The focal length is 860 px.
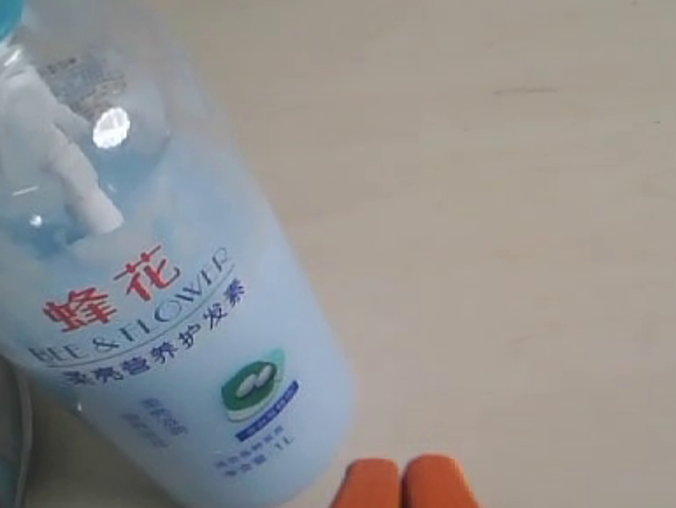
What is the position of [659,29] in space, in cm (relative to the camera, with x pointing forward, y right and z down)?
(41.2, 15.4, -10.8)

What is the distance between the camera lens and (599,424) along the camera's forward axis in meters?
0.30

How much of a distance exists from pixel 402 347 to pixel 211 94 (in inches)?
7.75

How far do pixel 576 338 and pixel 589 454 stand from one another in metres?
0.05

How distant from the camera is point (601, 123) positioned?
0.39 m

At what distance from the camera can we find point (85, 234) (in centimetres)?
19.7

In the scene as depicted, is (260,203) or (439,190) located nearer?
(260,203)

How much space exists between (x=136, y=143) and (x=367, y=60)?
10.51 inches

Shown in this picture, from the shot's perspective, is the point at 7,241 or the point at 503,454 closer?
the point at 7,241

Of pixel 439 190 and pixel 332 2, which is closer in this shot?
pixel 439 190

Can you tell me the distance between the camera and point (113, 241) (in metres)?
0.20

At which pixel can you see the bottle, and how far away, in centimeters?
(132, 301), 21.2 centimeters

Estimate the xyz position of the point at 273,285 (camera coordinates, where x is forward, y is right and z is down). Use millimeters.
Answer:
(252, -19, 9)

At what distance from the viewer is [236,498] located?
0.995 ft

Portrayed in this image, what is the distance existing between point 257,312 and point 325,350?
0.06 meters

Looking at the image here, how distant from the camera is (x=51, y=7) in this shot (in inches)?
7.91

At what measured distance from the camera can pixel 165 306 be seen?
0.22 metres

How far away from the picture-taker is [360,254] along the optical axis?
1.243 ft
